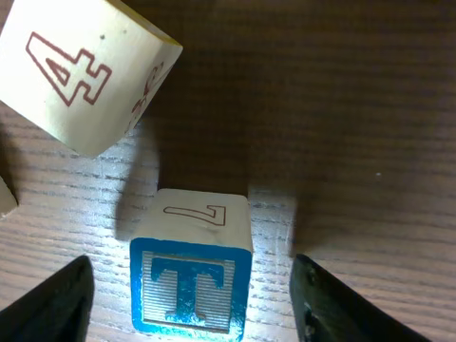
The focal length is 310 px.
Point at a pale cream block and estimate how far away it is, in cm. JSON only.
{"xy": [83, 58], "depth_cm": 6.1}
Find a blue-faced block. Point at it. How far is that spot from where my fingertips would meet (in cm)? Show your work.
Where the fingertips would meet: at (186, 282), depth ≈ 9.5 cm
Blue-faced block: at (191, 242), depth ≈ 7.7 cm
Forward = object depth - fingertip depth = 7.7 - 9.5 = -1.8 cm
Right of the fingertips ≈ 0.1 cm
Down from the fingertips ≈ -1.7 cm
Total distance = sqrt(forward^2 + right^2 + down^2) = sqrt((-1.8)^2 + 0.1^2 + (-1.7)^2) = 2.5 cm
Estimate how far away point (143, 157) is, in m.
0.099
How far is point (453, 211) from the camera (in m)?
0.090
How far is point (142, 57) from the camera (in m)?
0.062
